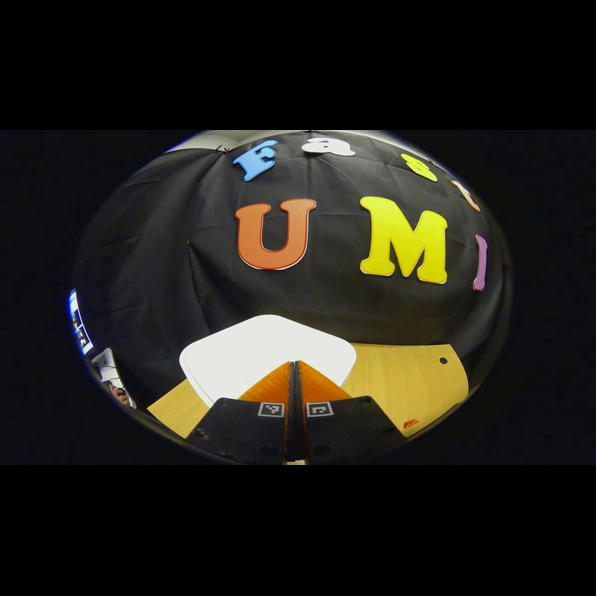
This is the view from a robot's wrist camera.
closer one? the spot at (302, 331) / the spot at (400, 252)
The spot at (302, 331)
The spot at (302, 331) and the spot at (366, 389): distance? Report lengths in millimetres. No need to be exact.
333mm
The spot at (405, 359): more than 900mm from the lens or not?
No
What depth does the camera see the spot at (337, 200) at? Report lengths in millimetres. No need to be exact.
347mm
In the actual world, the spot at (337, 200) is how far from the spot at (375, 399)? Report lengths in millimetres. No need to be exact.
683mm
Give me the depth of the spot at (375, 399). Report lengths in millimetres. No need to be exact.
294mm
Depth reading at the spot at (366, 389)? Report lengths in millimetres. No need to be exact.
336mm
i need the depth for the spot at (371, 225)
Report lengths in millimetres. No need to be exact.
338mm
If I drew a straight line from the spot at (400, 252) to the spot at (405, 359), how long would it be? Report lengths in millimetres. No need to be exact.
444mm
